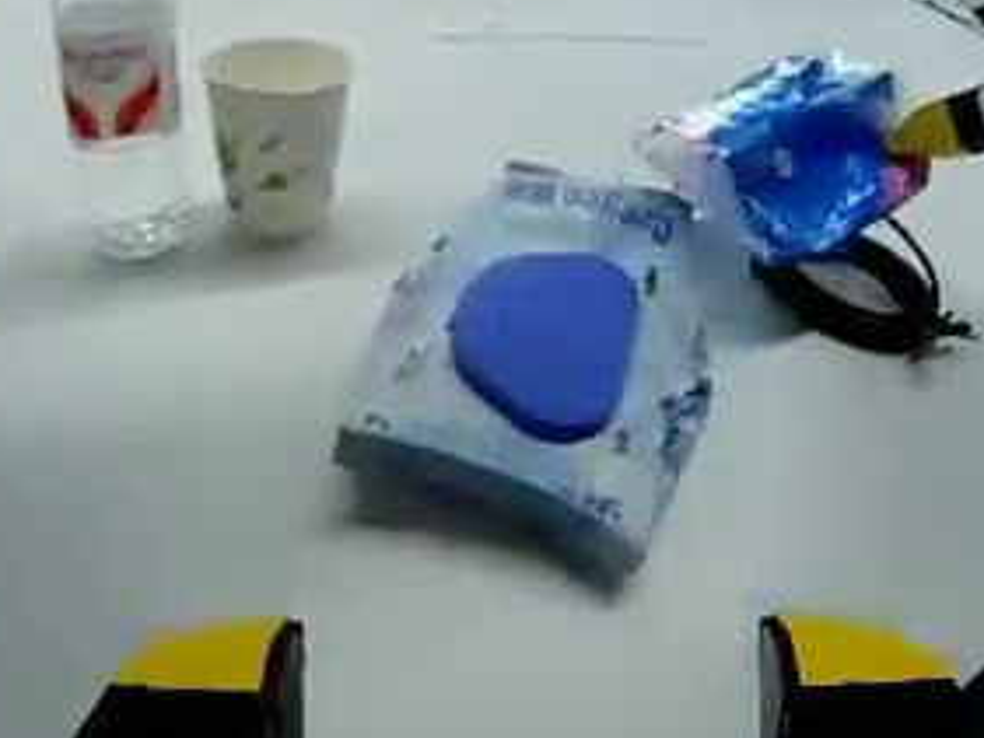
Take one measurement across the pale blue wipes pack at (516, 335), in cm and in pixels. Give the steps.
True span ≈ 13.0 cm
Edges: (396, 286), (704, 412)
Span in pixels = √((704 - 396)² + (412 - 286)²) = 333 px
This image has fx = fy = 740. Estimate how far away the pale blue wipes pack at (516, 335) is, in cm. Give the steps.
Distance from the camera = focal length · true span / span in pixels = 740 · 13.0 / 333 = 28.9 cm
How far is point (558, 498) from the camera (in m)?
0.216
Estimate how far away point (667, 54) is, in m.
0.643
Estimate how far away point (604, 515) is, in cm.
22.3
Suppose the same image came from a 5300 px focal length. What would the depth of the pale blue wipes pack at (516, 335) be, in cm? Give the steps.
Distance from the camera = focal length · true span / span in pixels = 5300 · 13.0 / 333 = 206.9 cm
